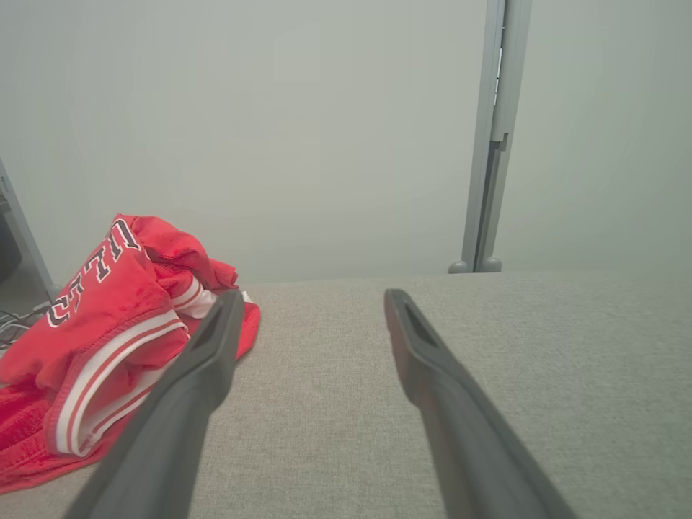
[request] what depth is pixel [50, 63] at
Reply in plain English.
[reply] Looks like 59.3 centimeters.
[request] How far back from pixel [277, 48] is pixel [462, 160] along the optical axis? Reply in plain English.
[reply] Just about 9.8 centimeters.
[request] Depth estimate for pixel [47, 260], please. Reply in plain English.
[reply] Roughly 75.0 centimeters.
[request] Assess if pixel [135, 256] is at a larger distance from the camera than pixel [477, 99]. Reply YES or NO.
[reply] NO
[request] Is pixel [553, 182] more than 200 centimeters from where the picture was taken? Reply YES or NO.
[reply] NO
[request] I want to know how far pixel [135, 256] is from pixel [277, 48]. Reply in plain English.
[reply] Straight line: 51.4 centimeters.
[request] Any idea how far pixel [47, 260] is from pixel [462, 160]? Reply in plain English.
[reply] It comes to 93.1 centimeters.
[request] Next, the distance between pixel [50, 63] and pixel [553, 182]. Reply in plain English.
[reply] ~98.1 centimeters
